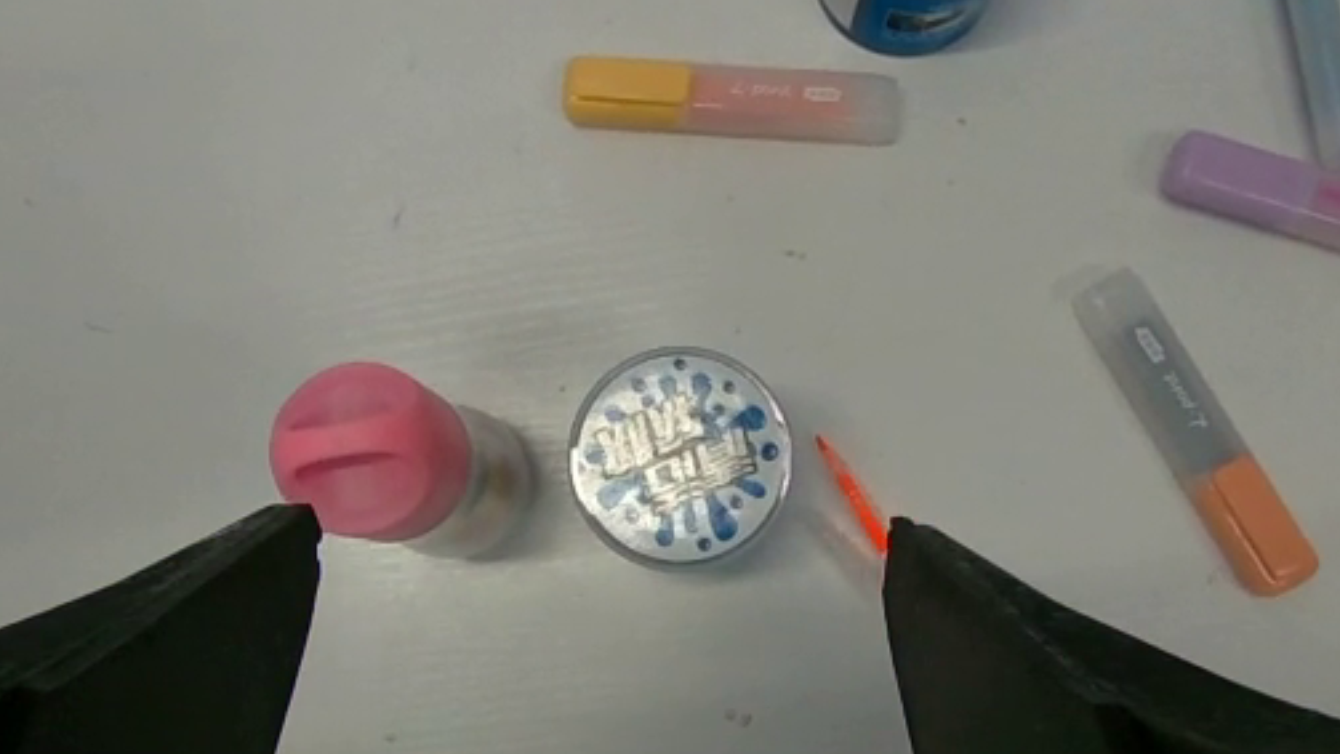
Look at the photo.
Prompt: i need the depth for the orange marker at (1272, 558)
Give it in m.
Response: It's roughly 0.333 m from the lens.

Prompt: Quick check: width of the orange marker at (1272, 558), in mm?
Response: Approximately 23 mm.

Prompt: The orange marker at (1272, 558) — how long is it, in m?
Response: It's about 0.115 m long.

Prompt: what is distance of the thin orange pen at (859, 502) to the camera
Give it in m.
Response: Roughly 0.351 m from the viewpoint.

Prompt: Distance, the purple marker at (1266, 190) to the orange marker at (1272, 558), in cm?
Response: 12.2 cm

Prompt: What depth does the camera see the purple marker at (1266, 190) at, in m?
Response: That's 0.347 m.

